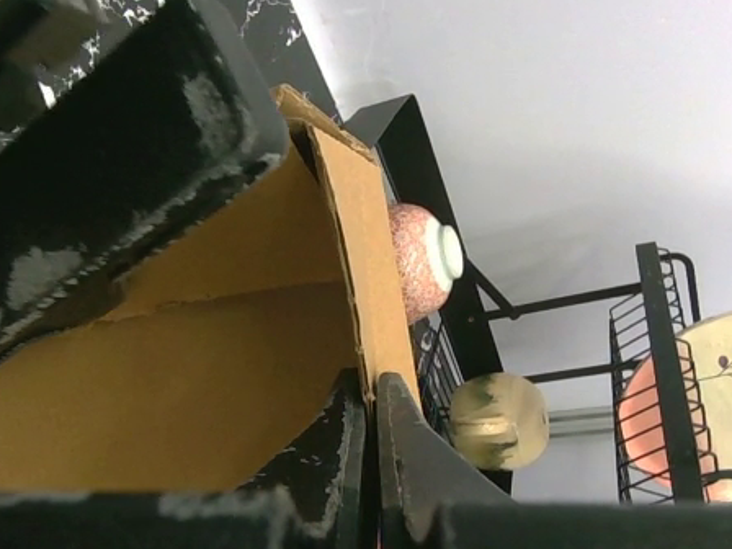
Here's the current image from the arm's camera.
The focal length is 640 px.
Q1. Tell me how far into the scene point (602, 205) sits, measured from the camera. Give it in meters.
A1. About 0.630 m

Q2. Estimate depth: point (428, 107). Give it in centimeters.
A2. About 61.9 cm

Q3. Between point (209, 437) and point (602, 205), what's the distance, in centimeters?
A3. About 52.8 cm

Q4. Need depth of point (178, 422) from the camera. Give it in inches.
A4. About 8.0 in

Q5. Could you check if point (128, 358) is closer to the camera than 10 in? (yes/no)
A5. Yes

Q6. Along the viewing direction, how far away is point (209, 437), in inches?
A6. About 7.9 in

